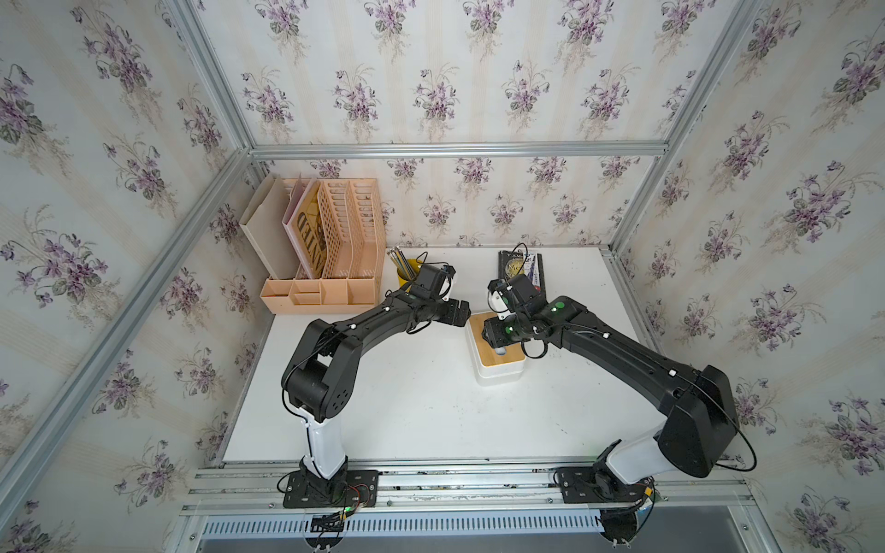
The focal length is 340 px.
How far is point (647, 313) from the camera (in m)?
1.104
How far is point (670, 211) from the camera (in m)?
1.003
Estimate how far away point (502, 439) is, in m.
0.854
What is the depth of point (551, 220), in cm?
119.8
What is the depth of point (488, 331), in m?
0.745
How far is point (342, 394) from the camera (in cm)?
50.4
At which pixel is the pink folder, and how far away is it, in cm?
(301, 187), 103.7 cm
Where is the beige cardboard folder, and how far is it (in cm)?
(262, 215), 88.8 cm
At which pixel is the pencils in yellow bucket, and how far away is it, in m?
(400, 261), 0.988 m
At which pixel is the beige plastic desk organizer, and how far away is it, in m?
(339, 224), 1.170 m
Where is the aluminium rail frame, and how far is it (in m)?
(697, 506), 0.763 m
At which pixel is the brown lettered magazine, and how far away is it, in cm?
(307, 218), 95.4 cm
